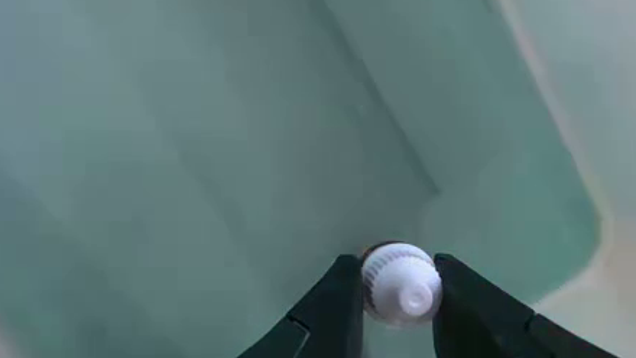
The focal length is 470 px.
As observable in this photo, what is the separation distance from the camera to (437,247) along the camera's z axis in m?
0.14

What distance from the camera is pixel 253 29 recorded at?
12.6 cm

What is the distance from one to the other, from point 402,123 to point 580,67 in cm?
5.5

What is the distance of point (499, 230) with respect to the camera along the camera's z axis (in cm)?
13.5

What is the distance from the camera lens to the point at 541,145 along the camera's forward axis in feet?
0.43

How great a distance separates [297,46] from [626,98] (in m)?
0.10

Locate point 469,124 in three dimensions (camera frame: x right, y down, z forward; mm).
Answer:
(43, -15, 131)

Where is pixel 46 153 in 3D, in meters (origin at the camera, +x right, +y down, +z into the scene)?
(-0.069, -0.006, 0.128)

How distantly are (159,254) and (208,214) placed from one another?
0.02m

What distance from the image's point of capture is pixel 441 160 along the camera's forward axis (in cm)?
13.2

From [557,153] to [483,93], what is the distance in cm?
2.9

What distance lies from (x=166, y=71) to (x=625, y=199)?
13.7cm

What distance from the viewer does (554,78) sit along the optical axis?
130 millimetres

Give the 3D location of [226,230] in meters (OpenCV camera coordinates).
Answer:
(-0.025, 0.014, 0.132)

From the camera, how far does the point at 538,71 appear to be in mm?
130

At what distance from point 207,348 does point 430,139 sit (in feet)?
0.29

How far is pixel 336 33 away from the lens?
0.13 m

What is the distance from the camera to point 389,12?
12.6 cm
